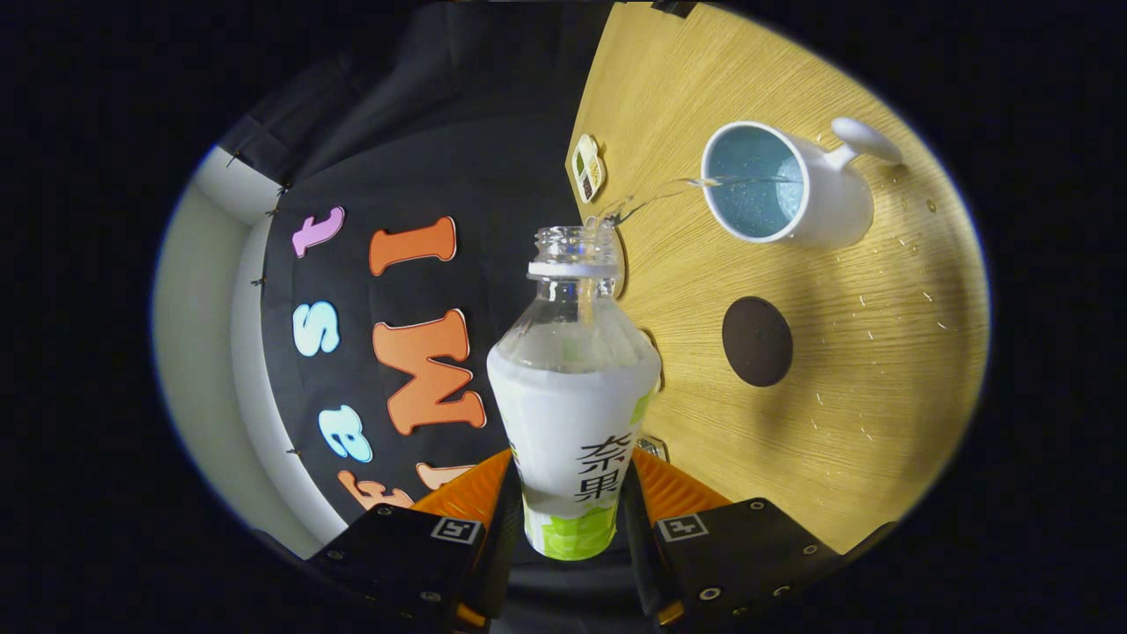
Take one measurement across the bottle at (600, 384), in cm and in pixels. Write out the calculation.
Real size ≈ 5.5 cm
Opposite edges: (499, 409), (659, 371)
Size in the image = √((659 − 499)² + (409 − 371)²) = 164 px
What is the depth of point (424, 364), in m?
0.721
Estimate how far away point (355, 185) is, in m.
0.743
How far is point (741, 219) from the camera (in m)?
0.169
